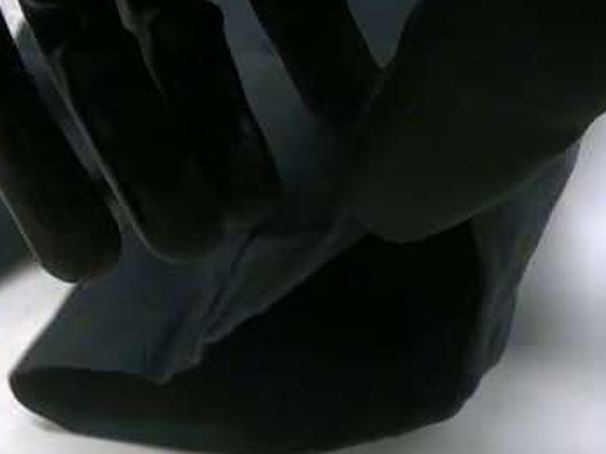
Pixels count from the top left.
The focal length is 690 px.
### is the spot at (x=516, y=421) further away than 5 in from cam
yes

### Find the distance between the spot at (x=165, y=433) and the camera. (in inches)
I'd say 10.0 in.

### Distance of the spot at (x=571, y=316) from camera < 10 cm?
no

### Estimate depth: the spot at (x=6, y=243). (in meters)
Roughly 0.362 m from the viewpoint.

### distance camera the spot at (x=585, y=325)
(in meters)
0.235 m, roughly.

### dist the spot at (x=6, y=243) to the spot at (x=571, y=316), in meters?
About 0.282 m, straight-line.

